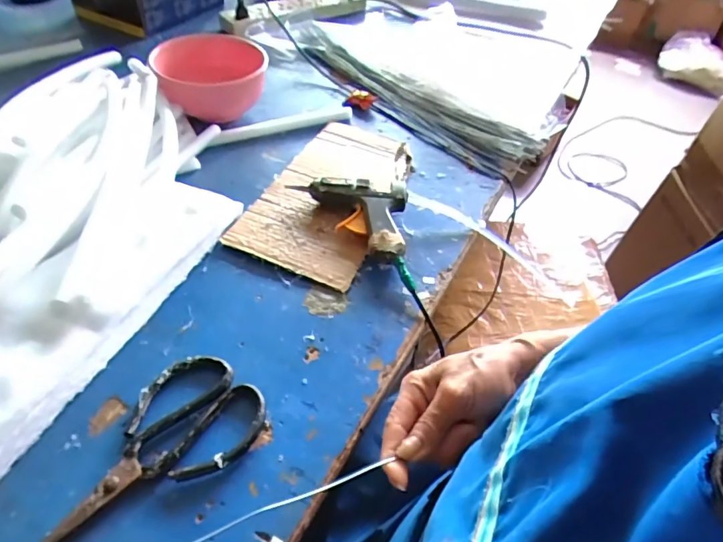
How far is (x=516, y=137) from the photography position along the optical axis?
639mm

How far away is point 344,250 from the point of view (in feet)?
1.636

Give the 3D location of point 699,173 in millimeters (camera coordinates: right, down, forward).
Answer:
(731, -210, 1014)

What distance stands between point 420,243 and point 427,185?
114 mm

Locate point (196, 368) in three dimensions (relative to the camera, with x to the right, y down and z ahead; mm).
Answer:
(-139, 82, 397)

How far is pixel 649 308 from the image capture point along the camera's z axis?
23.6 cm

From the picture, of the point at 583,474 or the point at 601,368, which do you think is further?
the point at 601,368

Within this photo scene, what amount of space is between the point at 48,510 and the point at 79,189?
0.921ft

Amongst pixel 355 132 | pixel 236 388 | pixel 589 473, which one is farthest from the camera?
pixel 355 132

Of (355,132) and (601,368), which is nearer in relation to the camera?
(601,368)

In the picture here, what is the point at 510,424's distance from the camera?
24.8 cm

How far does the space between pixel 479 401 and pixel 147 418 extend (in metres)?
0.254

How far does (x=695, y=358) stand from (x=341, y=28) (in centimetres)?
82.6

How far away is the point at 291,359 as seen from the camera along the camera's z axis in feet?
1.366

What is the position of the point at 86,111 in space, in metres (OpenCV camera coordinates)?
(-0.320, -0.186, 0.546)

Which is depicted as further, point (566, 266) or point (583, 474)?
point (566, 266)

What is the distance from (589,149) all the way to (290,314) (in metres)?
1.717

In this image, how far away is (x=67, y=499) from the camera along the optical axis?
0.327 metres

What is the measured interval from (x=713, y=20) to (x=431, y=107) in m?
1.976

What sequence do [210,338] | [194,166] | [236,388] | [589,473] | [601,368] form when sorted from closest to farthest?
[589,473]
[601,368]
[236,388]
[210,338]
[194,166]

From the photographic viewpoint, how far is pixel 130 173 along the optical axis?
487 mm

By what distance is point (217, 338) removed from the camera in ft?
1.396

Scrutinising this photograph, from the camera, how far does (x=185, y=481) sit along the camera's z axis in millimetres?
338
